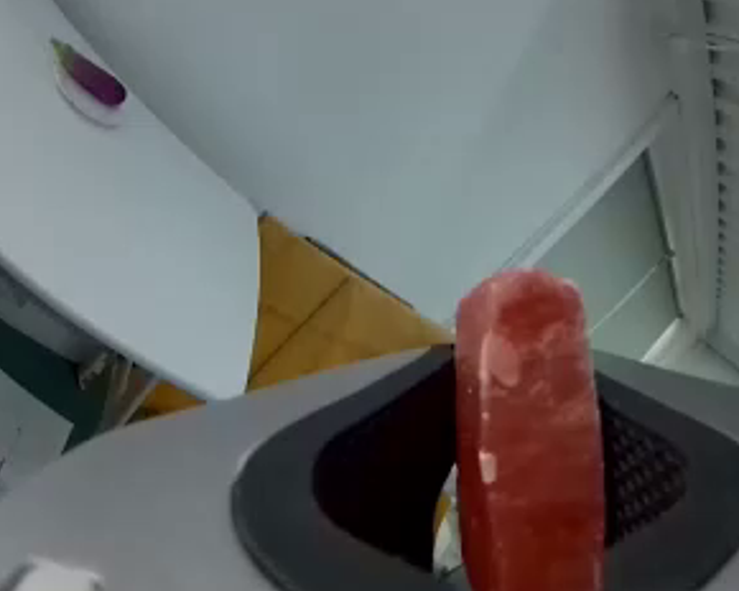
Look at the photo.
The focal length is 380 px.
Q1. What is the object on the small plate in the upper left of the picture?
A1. It is a purple eggplant with a green stem.

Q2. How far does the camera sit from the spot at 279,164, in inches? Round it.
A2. 42 in

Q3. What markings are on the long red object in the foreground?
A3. Pale, whitish patches and streaks

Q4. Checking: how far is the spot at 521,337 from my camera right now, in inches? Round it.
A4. 4 in

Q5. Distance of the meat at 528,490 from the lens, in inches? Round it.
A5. 3 in

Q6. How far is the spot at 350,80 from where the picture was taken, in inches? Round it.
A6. 38 in

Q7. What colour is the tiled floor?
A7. Orange-yellow

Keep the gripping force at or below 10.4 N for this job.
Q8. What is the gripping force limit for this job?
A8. 10.4 N

